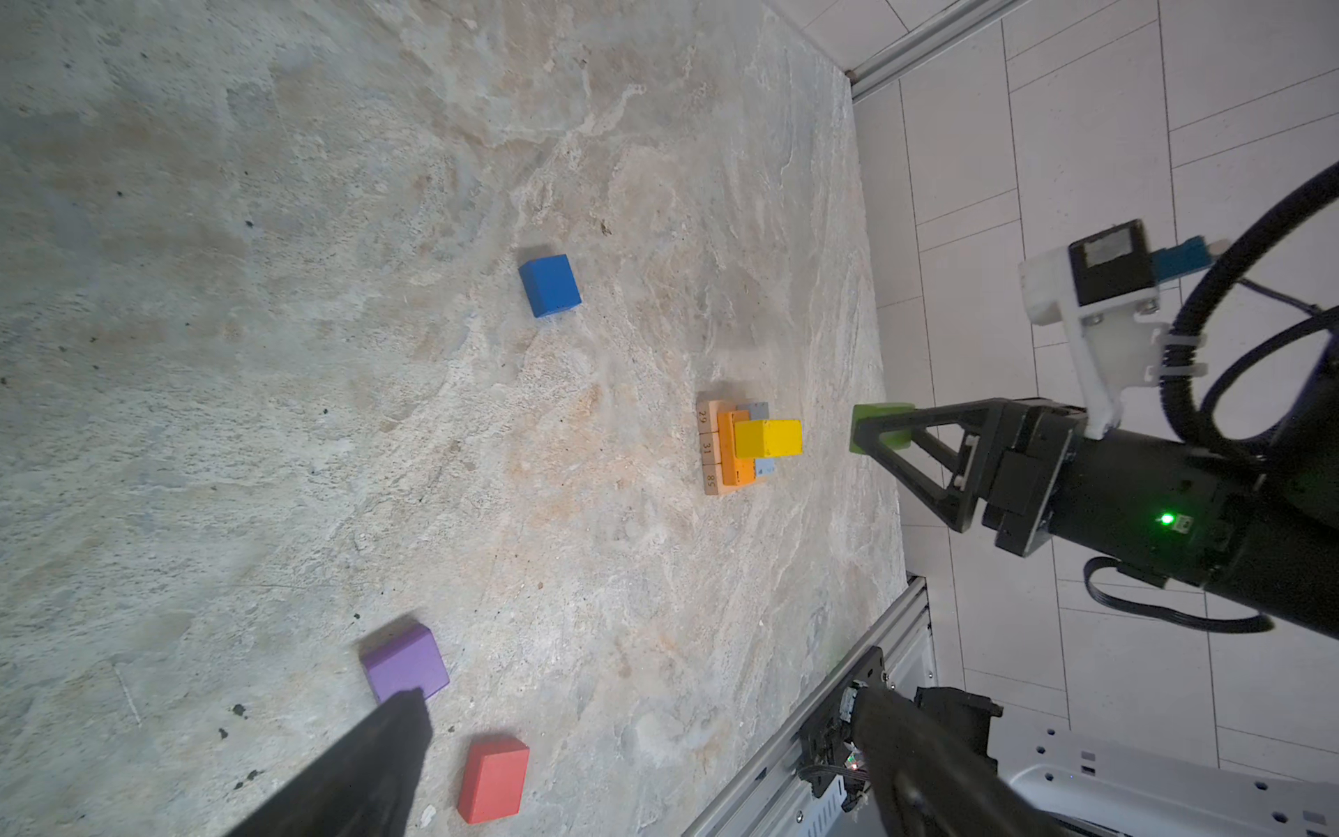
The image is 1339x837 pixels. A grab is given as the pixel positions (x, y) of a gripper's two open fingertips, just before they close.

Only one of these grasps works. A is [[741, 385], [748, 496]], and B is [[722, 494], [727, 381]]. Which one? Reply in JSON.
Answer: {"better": "A", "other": "slips"}

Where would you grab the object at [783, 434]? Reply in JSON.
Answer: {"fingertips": [[749, 499], [753, 391]]}

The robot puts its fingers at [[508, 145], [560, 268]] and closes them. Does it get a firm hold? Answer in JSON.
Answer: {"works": false, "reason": "finger_hits_object"}

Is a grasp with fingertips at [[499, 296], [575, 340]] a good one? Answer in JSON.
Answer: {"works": false, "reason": "slips"}

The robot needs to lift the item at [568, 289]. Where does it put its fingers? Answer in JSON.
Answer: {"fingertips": [[524, 223], [570, 350]]}

